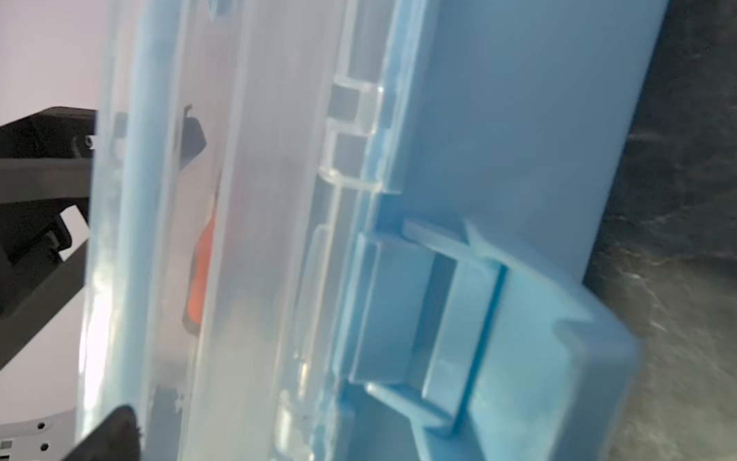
Q: Which is closest to the camera between pixel (393, 23) and pixel (676, 33)?
A: Pixel (393, 23).
Q: depth of pixel (623, 229)
(in m)
A: 0.145 m.
Q: For this image, determine the depth of pixel (710, 56). (in m)
A: 0.124 m.
Q: Pixel (701, 242) is how far from the camera? (in m)
A: 0.128 m.
